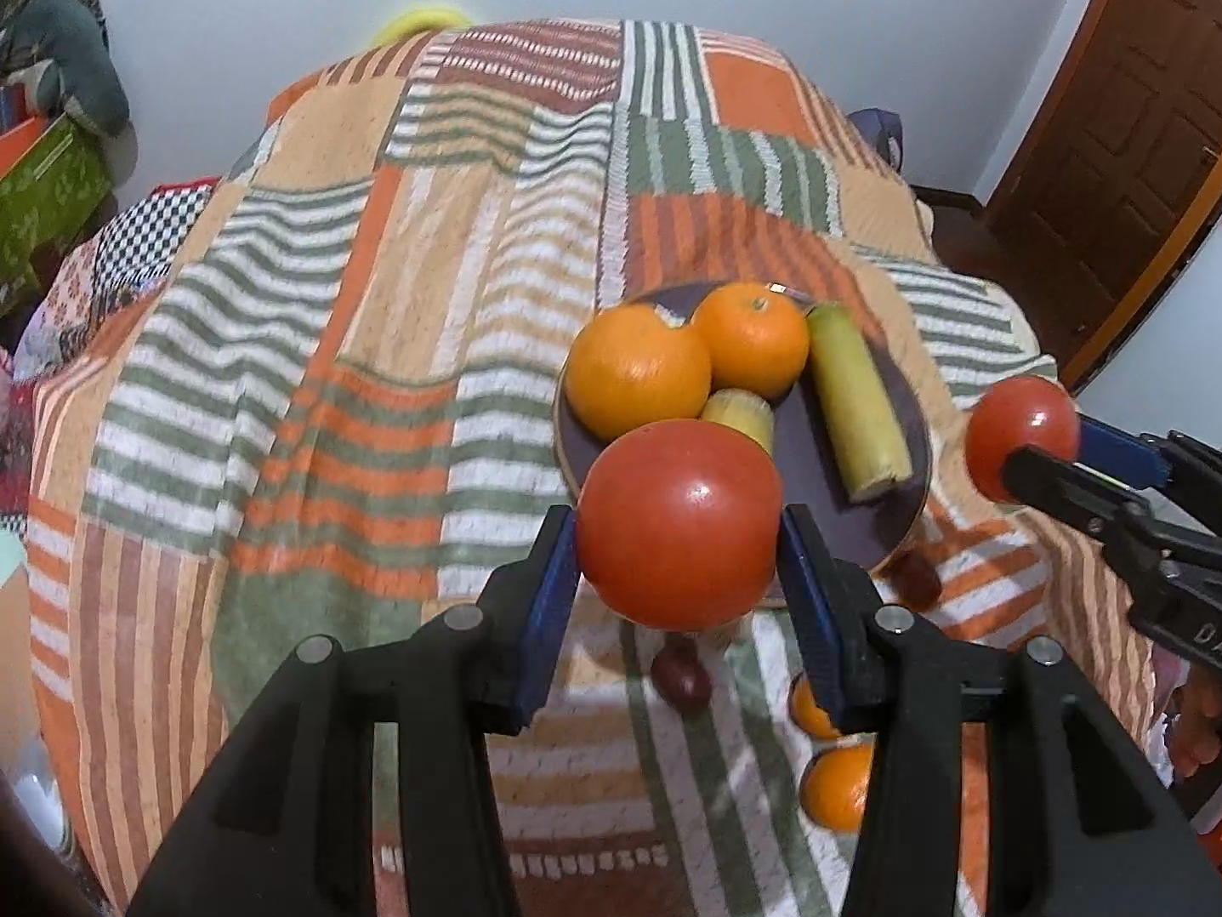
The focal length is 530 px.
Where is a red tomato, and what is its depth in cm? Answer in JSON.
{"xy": [678, 510], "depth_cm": 9.9}
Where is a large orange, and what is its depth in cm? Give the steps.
Pixel: (635, 372)
Edges: (564, 387), (705, 347)
Apparent size = sqrt((705 - 564)**2 + (387 - 347)**2) = 147 px
Physical size ~ 6.5 cm
Distance from the camera = focal length * physical size / apparent size = 530 * 6.5 / 147 = 23.4 cm
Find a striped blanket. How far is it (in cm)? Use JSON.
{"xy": [299, 433], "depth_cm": 20.4}
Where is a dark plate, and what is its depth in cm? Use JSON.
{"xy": [861, 533], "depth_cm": 22.8}
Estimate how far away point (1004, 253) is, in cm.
184.8
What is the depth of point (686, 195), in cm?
37.9
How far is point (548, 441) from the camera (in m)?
0.235
